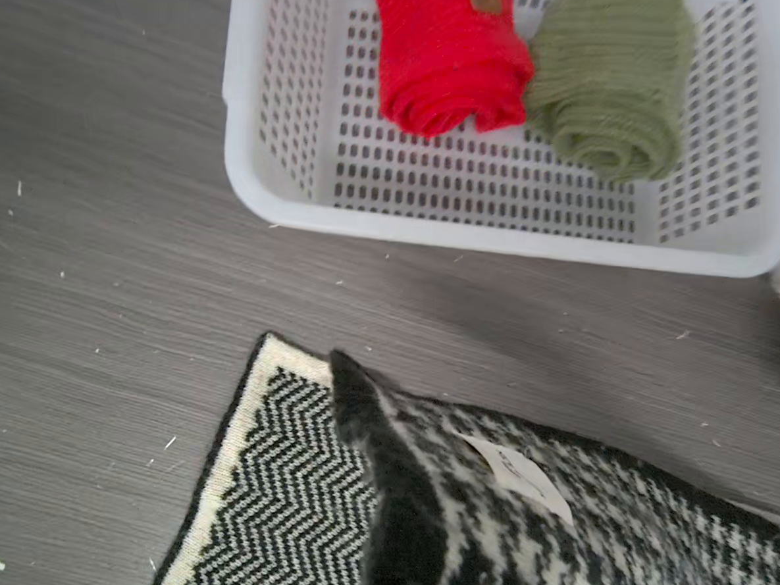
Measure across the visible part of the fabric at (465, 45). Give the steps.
Real span ~ 9.2 cm
Edge pixels: (380, 50), (522, 42)
Apparent span = sqrt((522 - 380)**2 + (50 - 42)**2) = 142 px
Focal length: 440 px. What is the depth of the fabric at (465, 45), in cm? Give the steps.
Distance = focal length * real span / apparent span = 440 * 9.2 / 142 = 28.5 cm
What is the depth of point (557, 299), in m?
0.36
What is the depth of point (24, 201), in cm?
31.7
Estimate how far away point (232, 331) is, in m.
0.32
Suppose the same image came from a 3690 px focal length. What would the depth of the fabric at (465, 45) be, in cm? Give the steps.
Distance = focal length * real span / apparent span = 3690 * 9.2 / 142 = 239.1 cm
